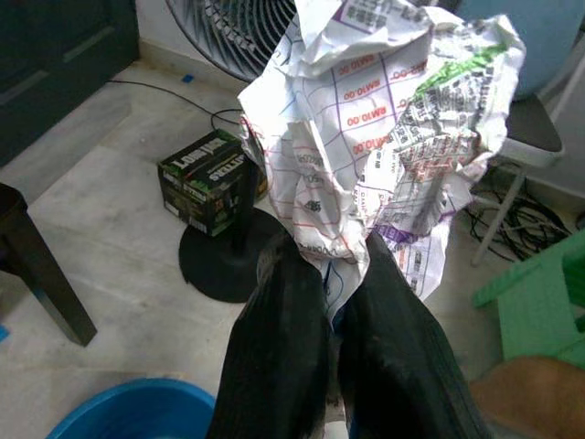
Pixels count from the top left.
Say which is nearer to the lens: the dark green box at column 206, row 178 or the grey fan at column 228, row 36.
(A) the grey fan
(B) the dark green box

(A) the grey fan

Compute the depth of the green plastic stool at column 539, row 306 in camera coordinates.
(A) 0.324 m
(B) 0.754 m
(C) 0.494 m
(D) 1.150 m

(B) 0.754 m

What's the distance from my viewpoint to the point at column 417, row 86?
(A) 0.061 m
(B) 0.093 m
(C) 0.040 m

(A) 0.061 m

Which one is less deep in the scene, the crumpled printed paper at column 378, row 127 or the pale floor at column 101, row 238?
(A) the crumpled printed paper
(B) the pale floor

(A) the crumpled printed paper

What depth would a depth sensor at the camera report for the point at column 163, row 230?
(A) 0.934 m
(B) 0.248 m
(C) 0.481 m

(A) 0.934 m

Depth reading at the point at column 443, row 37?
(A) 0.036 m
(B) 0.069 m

(B) 0.069 m

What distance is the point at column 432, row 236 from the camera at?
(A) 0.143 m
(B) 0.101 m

(B) 0.101 m

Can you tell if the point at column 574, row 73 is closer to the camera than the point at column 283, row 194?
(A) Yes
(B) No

(B) No

